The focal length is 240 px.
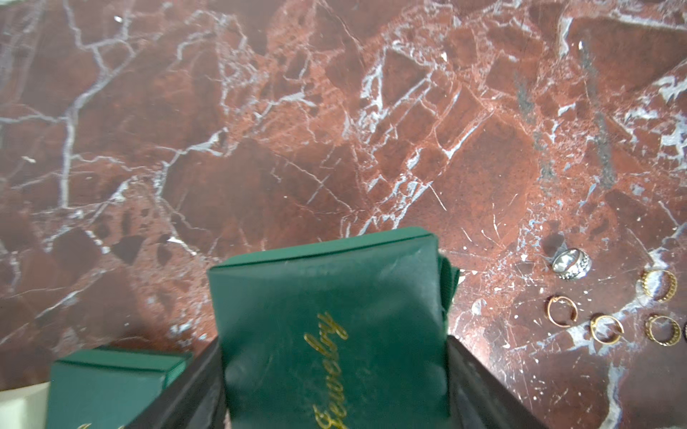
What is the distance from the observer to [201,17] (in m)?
0.217

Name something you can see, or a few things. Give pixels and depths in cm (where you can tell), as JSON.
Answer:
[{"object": "rings", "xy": [578, 269]}, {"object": "green lid", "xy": [326, 296], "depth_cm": 8.2}, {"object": "marble", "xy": [260, 130], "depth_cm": 20.4}]

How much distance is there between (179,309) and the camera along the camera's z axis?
198 millimetres

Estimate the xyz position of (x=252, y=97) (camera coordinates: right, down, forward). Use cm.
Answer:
(-7.7, -9.3, 20.7)

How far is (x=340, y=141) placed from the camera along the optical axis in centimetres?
19.8

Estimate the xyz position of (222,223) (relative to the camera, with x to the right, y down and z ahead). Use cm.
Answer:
(-10.0, 0.8, 20.1)

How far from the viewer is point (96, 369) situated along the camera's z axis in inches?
6.48

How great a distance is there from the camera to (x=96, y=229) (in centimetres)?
21.0

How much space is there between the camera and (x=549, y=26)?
0.626 feet

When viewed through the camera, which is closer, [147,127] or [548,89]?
[548,89]

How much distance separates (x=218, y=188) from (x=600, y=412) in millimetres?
323

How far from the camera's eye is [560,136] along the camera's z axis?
184 millimetres

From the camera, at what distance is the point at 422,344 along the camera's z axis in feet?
0.267

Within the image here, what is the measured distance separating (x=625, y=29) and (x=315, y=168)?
261 millimetres

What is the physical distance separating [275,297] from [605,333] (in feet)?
0.768

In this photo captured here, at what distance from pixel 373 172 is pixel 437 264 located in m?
0.120

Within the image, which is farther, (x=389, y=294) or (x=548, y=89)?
(x=548, y=89)

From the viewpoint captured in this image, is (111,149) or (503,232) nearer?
(503,232)
